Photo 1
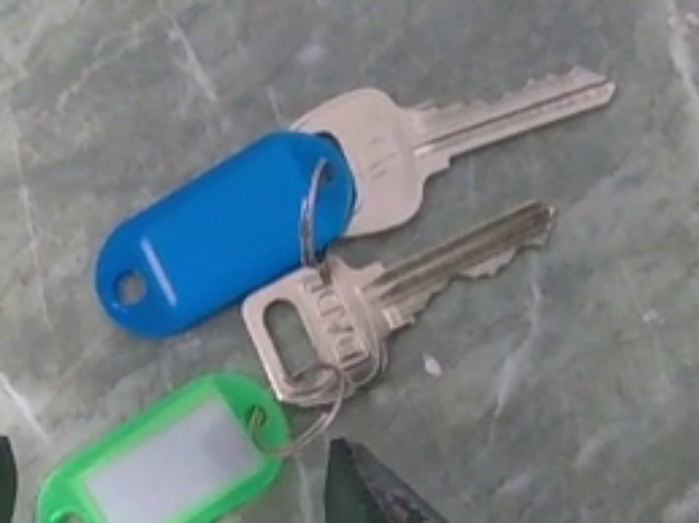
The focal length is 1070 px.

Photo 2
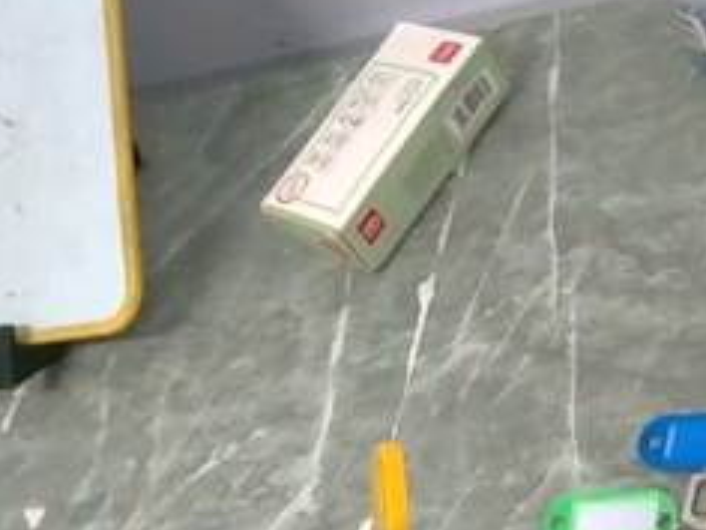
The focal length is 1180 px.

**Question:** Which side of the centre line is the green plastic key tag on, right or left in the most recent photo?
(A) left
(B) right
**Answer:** B

